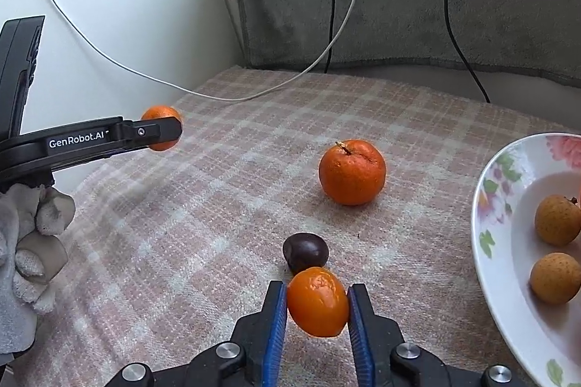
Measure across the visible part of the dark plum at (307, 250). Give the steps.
Real size ≈ 2.3 cm
Endpoints: (284, 258), (326, 244)
Apparent size = √((326 − 284)² + (258 − 244)²) = 44 px
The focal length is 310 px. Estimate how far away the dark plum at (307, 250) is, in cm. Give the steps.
Distance = focal length × real size ÷ apparent size = 310 × 2.3 ÷ 44 = 16.2 cm
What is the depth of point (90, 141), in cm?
13.0
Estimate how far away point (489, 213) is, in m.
0.133
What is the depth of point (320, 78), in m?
0.335
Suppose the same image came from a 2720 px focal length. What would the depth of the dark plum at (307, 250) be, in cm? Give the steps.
Distance = focal length × real size ÷ apparent size = 2720 × 2.3 ÷ 44 = 142.2 cm
